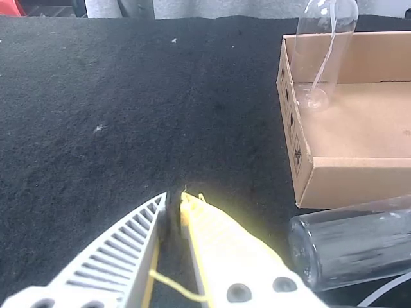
**Is the surface at column 187, row 110 further back in the scene than the cardboard box at pixel column 360, row 183?**
yep

**Estimate how far from the lens the surface at column 133, row 251 is. (in mm)**
approximately 95mm

**Please tell me the depth of the surface at column 298, row 172 as seen from the camera. (in mm)**
approximately 209mm

